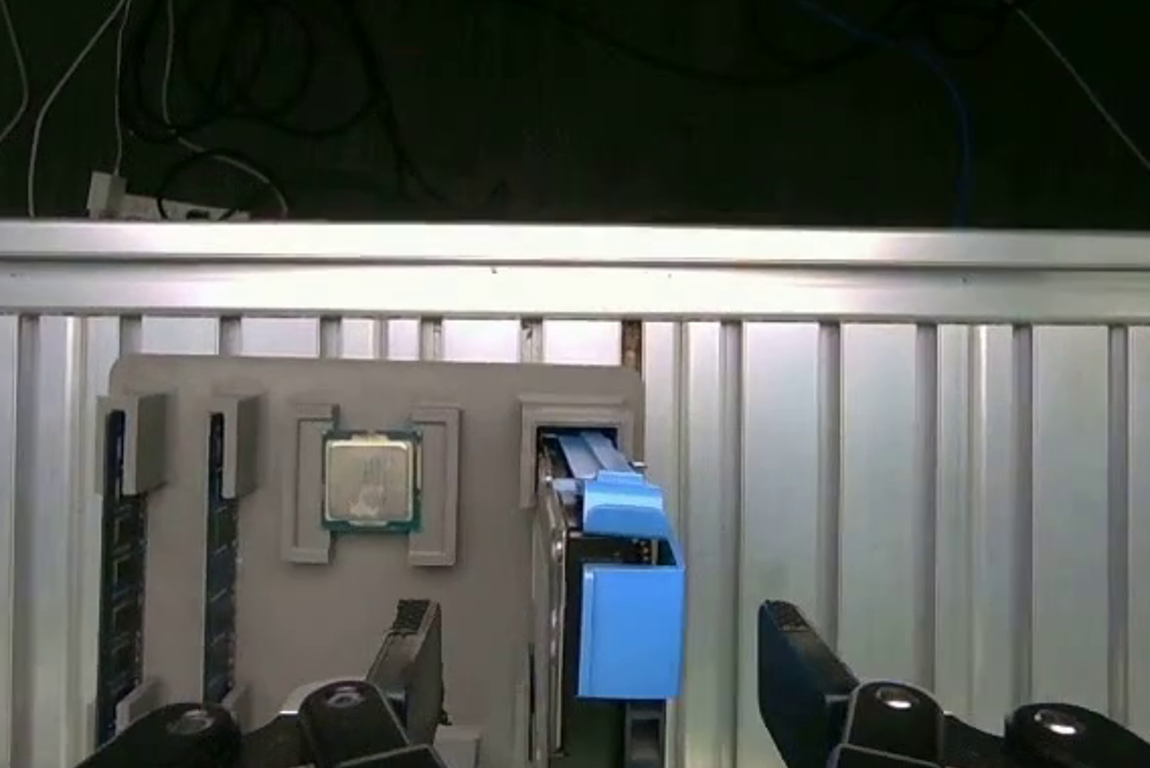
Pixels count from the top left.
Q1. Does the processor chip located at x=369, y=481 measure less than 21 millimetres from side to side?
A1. No

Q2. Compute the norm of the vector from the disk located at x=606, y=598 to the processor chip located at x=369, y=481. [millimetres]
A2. Roughly 158 millimetres.

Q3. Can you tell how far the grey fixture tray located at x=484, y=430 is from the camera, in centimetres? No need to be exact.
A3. The grey fixture tray located at x=484, y=430 sits about 31 centimetres away.

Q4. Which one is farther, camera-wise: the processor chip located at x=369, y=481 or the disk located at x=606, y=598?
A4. The processor chip is further away.

